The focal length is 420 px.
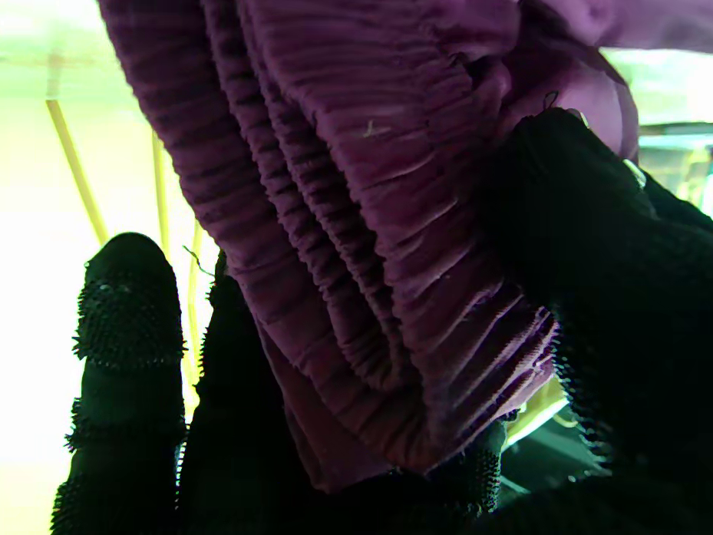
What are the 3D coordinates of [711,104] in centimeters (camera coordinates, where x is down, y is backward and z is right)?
(-18.3, -50.0, 39.6)

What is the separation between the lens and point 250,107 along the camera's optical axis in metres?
0.072

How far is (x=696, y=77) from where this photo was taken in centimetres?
35.0

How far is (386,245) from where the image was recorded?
0.068m

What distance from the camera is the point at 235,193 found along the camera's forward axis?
0.077 metres

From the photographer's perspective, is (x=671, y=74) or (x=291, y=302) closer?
(x=291, y=302)

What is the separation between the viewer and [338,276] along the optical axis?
2.99 inches

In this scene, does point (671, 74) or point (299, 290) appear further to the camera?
point (671, 74)

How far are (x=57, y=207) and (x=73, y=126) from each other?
0.085 meters

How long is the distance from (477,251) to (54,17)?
0.691 ft

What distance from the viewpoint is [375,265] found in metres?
0.073

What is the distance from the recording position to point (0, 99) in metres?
0.360

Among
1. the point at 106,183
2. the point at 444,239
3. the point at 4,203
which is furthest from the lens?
the point at 106,183

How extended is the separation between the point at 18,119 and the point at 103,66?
0.624 ft

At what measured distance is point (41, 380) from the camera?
16.53 inches

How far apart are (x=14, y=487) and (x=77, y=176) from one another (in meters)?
0.332

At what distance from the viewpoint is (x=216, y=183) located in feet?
0.252

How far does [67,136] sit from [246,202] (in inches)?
17.37

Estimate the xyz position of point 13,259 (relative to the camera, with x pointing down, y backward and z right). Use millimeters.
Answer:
(-9, -392, -343)

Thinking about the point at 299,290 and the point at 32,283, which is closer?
the point at 299,290

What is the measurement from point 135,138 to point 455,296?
0.478 meters

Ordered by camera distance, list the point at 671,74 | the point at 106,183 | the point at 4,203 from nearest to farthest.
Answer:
the point at 671,74 < the point at 4,203 < the point at 106,183

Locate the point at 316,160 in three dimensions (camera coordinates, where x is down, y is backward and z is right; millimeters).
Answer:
(-18, -70, -7)
